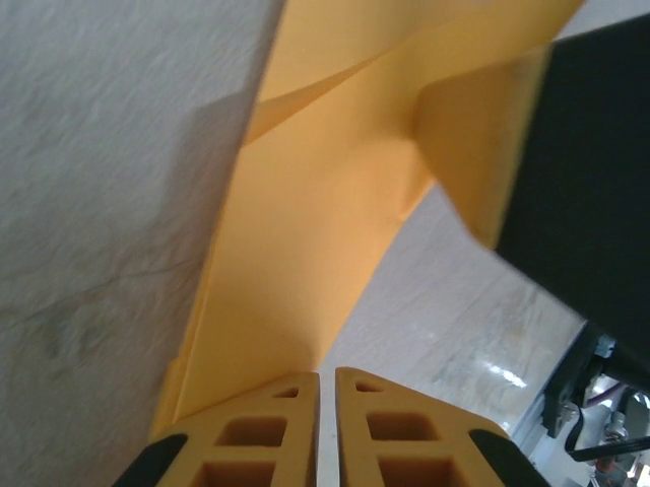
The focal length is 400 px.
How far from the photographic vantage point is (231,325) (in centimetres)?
7.4

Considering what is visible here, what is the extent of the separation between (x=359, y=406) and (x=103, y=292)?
0.049m

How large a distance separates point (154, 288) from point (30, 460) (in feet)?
0.112

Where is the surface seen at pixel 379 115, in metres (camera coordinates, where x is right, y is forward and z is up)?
(0.013, 0.086, 0.028)

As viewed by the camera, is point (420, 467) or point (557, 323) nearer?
point (420, 467)

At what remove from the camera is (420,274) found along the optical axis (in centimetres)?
13.2

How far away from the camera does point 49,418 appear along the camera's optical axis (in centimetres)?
6.6

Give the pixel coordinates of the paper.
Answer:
(305,233)

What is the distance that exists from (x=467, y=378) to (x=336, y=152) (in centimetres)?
14.9

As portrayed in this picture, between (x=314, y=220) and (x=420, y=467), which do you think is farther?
(x=314, y=220)

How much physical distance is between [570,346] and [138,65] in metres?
0.356

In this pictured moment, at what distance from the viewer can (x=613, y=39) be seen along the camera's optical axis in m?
0.051

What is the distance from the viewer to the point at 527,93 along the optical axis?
0.200ft

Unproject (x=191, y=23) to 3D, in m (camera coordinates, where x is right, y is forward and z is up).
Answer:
(-0.021, 0.064, 0.035)

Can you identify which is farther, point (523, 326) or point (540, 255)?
point (523, 326)

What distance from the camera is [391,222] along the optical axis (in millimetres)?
104

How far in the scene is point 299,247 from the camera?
0.263ft

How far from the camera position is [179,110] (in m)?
0.066
